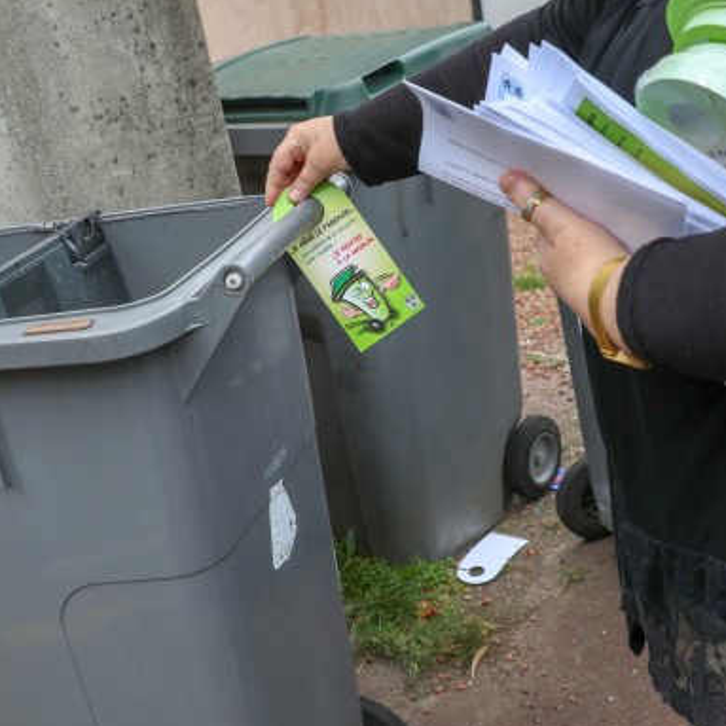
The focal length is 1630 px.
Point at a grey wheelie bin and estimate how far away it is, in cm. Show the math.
Pixel: (438, 364)
Opposite edges: (328, 38), (465, 543)
Size in pixels = √((465 − 328)² + (543 − 38)²) = 523 px
Physical size ≈ 89.2 cm
Depth = focal length × physical size ÷ size in pixels = 1630 × 89.2 ÷ 523 = 278.0 cm
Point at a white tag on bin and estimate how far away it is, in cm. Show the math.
Pixel: (281, 526)
Opposite edges: (279, 567), (281, 482)
Size in pixels = √((281 − 279)² + (567 − 482)²) = 85 px
Physical size ≈ 10.0 cm
Depth = focal length × physical size ÷ size in pixels = 1630 × 10.0 ÷ 85 = 191.8 cm
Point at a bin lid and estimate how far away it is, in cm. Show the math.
Pixel: (330, 71)
Opposite edges: (218, 97), (488, 31)
Size in pixels = √((488 − 218)² + (97 − 31)²) = 278 px
Physical size ≈ 46.4 cm
Depth = focal length × physical size ÷ size in pixels = 1630 × 46.4 ÷ 278 = 272.1 cm
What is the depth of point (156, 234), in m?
2.111
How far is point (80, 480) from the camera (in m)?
1.691
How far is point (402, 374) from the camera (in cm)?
270.2
